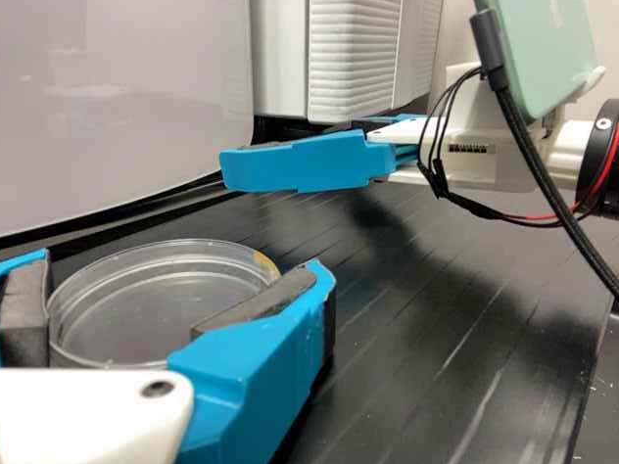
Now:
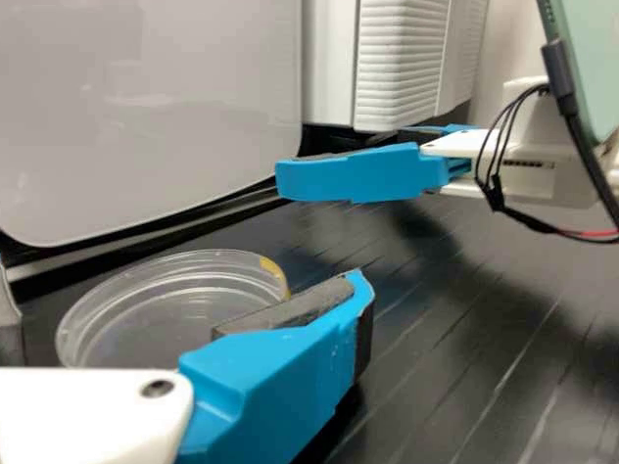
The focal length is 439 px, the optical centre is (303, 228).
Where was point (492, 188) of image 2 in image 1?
[434, 173]
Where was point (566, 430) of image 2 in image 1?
[506, 414]
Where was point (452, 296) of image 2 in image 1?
[399, 283]
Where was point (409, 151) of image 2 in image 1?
[354, 137]
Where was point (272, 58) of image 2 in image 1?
[220, 46]
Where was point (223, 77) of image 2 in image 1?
[167, 65]
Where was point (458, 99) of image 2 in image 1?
[416, 93]
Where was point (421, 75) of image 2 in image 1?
[375, 67]
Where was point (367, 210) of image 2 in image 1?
[321, 201]
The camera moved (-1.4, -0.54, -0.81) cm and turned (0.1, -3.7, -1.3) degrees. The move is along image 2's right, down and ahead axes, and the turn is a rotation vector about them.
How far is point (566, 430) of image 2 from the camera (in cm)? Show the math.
Same point in image 1: (506, 414)
Lens distortion: small
Without the rotation = (506, 414) rotated by (-0.1, 3.7, 1.3) degrees = (537, 426)
Shift in x = 537 − 566 = -29 px
Pixels from centre = 537 − 303 = 234 px
Depth = (focal length × move right − pixels from centre × move ahead) ÷ shift = (439 × (-1.4) − 234 × (-0.81)) ÷ (-29) = (-614.6 − (-189.54)) ÷ (-29) = -425.06 ÷ (-29) = 14.7 cm
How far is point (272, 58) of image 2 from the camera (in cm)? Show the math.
Same point in image 1: (220, 46)
Lens distortion: small
Without the rotation = (220, 46) rotated by (-0.1, 3.7, 1.3) degrees = (253, 47)
Shift in x = 253 − 272 = -19 px
Pixels from centre = 253 − 303 = -50 px
Depth = (focal length × move right − pixels from centre × move ahead) ÷ shift = (439 × (-1.4) − (-50) × (-0.81)) ÷ (-19) = (-614.6 − 40.5) ÷ (-19) = -655.1 ÷ (-19) = 34.5 cm
